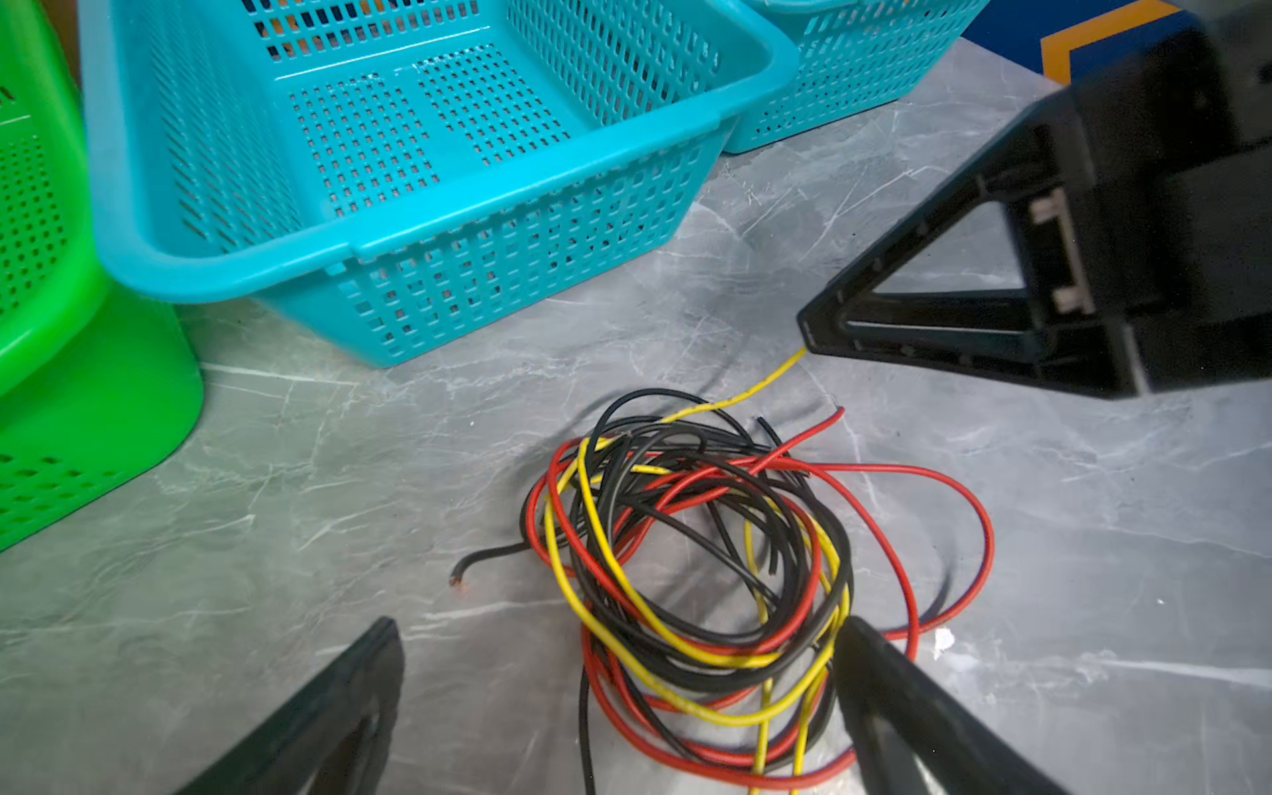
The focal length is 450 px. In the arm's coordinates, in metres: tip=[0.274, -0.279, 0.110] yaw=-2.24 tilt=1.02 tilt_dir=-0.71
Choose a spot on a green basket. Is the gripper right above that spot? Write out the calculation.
Green basket: pixel (99, 371)
Going straight down, the gripper lands at: (612, 656)
Gap right in the image ≈ -0.180 m
Gap up in the image ≈ 0.081 m
Image right, in the arm's axes = (cos(yaw), sin(yaw)) = (cos(-2.24), sin(-2.24)) = (-0.620, -0.784)
Image up, in the arm's axes = (-sin(yaw), cos(yaw)) = (0.784, -0.620)
Move = gap right × image right + gap up × image up = -0.180 × (-0.620, -0.784) + 0.081 × (0.784, -0.620) = (0.175, 0.091) m
New position = tip + move = (0.274, -0.279) + (0.175, 0.091) = (0.449, -0.188) m
Distance to move = √(0.175² + 0.091²) = 0.197 m
Lined up (within 0.02 m)? 0.197 ≥ 0.02, so no
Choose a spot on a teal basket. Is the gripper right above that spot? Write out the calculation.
Teal basket: pixel (391, 167)
Going straight down, the gripper lands at: (612, 656)
Gap right in the image ≈ -0.150 m
Gap up in the image ≈ 0.272 m
Image right, in the arm's axes = (cos(yaw), sin(yaw)) = (cos(-2.24), sin(-2.24)) = (-0.620, -0.784)
Image up, in the arm's axes = (-sin(yaw), cos(yaw)) = (0.784, -0.620)
Move = gap right × image right + gap up × image up = -0.150 × (-0.620, -0.784) + 0.272 × (0.784, -0.620) = (0.306, -0.051) m
New position = tip + move = (0.274, -0.279) + (0.306, -0.051) = (0.580, -0.330) m
Distance to move = √(0.306² + (-0.051)²) = 0.310 m
Lined up (within 0.02 m)? 0.310 ≥ 0.02, so no
